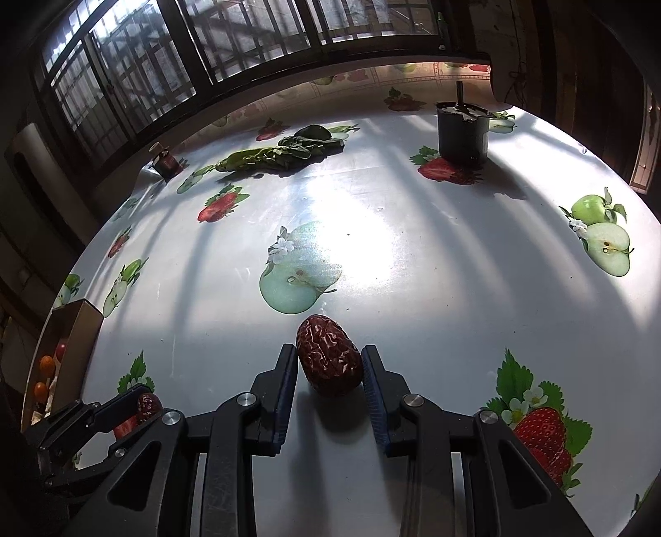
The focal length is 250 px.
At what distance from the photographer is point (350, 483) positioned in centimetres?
9.1

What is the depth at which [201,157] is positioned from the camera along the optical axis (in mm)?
494

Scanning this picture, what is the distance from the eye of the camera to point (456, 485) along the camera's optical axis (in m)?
0.077

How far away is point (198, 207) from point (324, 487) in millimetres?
342

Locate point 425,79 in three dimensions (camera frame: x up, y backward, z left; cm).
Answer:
(39.2, -33.5, -18.8)

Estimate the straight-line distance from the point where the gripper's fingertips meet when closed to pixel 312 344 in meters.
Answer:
0.018

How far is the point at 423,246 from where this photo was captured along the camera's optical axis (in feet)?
0.542

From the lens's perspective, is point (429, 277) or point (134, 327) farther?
point (134, 327)

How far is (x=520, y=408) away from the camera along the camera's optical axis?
87 millimetres

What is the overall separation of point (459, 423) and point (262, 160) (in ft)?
1.167

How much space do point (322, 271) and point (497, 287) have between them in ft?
0.383

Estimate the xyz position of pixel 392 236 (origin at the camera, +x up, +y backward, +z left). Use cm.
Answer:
(3.5, -17.8, -4.8)

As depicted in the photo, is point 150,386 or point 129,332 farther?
point 129,332

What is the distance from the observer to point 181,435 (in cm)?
5.8

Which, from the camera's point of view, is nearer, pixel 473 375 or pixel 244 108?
pixel 473 375

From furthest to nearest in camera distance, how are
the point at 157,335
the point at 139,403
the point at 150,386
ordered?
1. the point at 157,335
2. the point at 150,386
3. the point at 139,403

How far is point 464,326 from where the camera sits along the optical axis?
124 mm

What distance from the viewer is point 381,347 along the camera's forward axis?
5.17 inches

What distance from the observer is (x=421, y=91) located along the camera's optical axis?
35.6 centimetres

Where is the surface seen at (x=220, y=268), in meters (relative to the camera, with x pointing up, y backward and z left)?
(0.015, -0.207, 0.092)

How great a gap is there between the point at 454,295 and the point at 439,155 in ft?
0.620

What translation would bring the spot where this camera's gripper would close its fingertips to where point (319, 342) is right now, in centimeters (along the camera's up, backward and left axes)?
(1.0, 1.4, 0.4)

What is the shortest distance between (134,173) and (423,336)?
1.794m

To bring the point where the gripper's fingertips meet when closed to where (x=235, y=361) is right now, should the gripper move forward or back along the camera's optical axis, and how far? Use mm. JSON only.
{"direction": "forward", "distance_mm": 19}

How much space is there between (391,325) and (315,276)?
6.3 cm

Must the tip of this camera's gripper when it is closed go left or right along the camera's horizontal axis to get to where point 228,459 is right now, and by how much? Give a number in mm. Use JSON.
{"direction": "left", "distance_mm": 27}

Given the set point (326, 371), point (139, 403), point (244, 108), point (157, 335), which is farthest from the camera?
point (244, 108)
